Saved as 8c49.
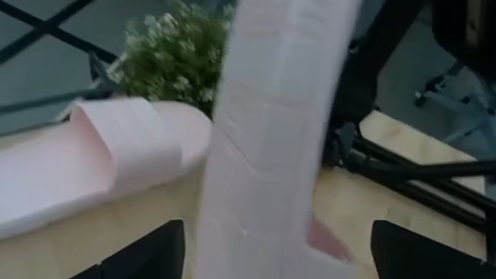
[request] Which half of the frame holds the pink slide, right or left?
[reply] Left.
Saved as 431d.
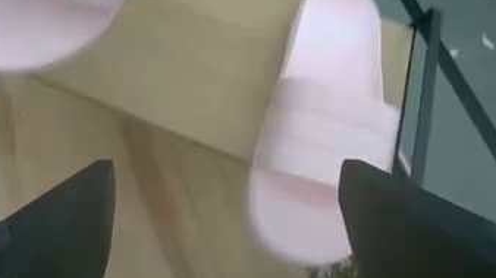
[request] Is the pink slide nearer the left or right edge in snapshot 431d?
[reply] Right.
